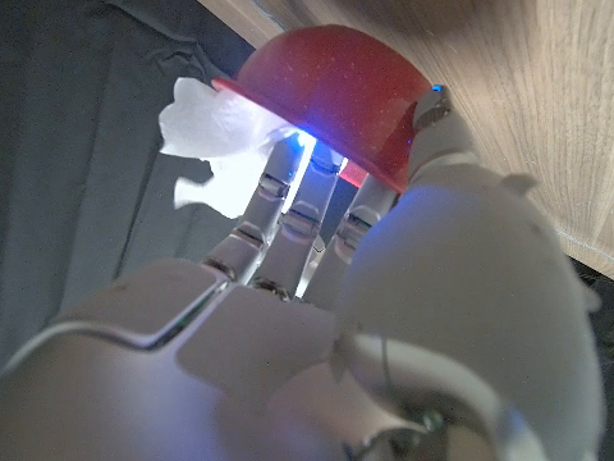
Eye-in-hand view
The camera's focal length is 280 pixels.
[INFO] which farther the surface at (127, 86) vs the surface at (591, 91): surface at (127, 86)
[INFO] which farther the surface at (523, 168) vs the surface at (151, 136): surface at (151, 136)
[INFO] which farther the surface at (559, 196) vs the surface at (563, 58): surface at (559, 196)
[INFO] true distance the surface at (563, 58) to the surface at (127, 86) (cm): 60
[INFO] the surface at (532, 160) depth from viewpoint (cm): 25
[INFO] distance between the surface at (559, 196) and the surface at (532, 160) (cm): 9
